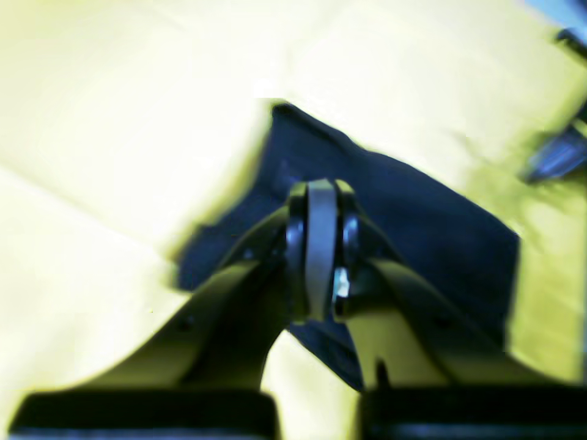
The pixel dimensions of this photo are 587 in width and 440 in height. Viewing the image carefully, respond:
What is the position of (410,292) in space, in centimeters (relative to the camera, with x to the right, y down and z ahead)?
(2.6, 1.6, 7.3)

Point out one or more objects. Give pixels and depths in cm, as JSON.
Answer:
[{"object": "T-shirt", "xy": [425, 238], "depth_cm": 31.2}]

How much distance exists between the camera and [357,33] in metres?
0.40

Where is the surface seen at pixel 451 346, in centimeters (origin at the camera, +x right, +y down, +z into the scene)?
(2.9, 2.3, 5.9)

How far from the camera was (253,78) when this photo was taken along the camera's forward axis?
1.126 ft

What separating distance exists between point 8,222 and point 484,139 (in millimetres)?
466

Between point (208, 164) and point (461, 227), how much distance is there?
25.1cm

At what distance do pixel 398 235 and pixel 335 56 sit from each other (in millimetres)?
219

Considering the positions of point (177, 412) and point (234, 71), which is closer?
point (177, 412)

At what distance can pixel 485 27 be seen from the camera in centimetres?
45.6

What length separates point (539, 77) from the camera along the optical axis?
448mm

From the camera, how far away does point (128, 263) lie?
25.7cm

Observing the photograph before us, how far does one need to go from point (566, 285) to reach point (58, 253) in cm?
47.3

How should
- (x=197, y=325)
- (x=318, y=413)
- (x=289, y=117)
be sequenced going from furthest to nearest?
1. (x=289, y=117)
2. (x=318, y=413)
3. (x=197, y=325)

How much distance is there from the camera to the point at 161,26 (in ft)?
1.13

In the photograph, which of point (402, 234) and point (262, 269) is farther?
point (402, 234)

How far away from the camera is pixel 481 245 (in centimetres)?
31.8

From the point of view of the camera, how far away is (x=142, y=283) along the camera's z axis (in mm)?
252
